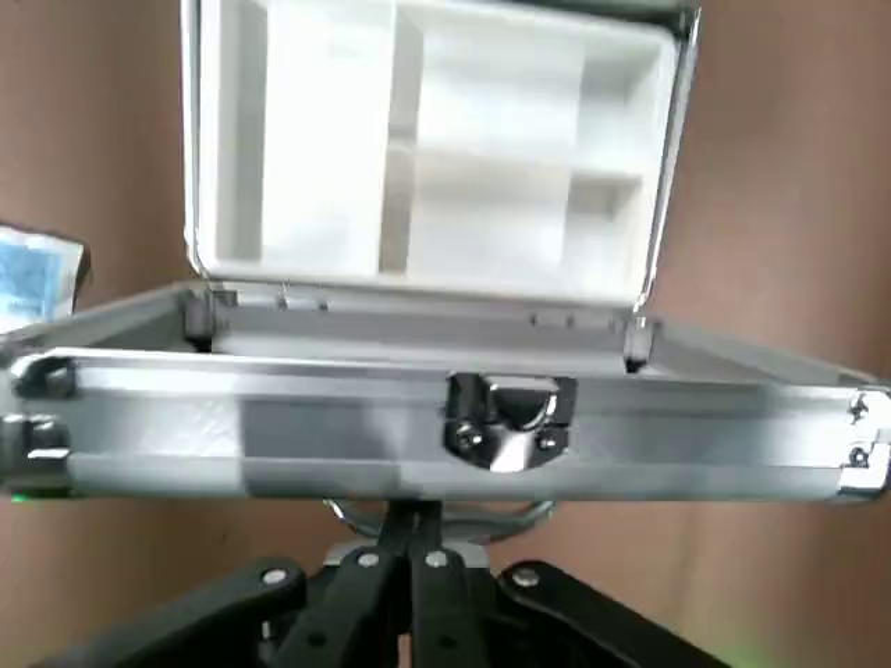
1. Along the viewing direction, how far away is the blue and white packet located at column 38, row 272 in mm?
359
